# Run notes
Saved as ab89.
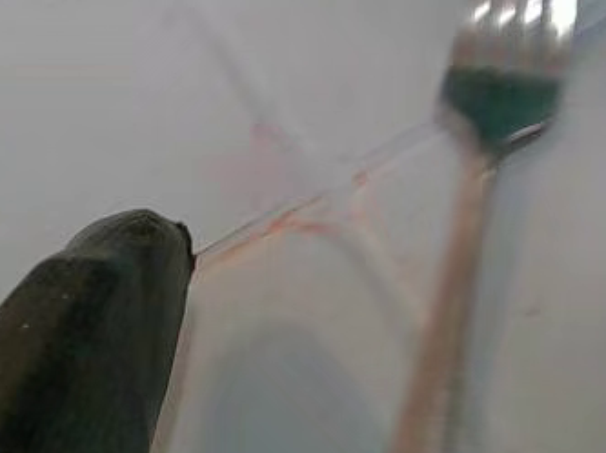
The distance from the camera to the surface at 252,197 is 128 mm.
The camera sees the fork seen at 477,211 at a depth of 121 mm.
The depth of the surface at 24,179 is 137 mm.
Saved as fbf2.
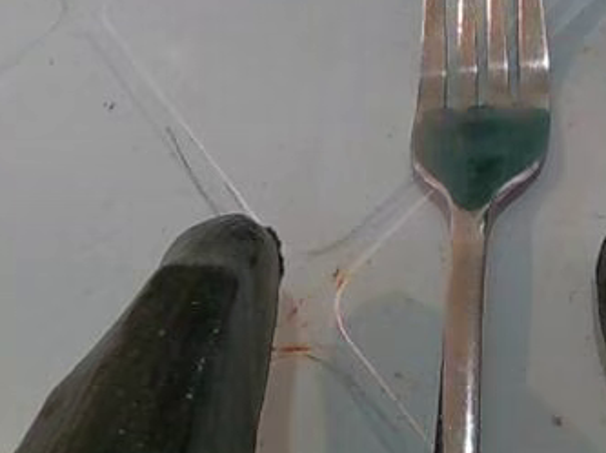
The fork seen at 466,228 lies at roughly 107 mm from the camera.
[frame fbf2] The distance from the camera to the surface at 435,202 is 114 mm.
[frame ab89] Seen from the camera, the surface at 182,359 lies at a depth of 110 mm.
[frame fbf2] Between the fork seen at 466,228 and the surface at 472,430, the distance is 30 mm.
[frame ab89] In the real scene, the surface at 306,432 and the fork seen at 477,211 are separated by 47 mm, point to point.
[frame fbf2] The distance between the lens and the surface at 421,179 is 117 mm.
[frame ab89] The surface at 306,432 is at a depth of 99 mm.
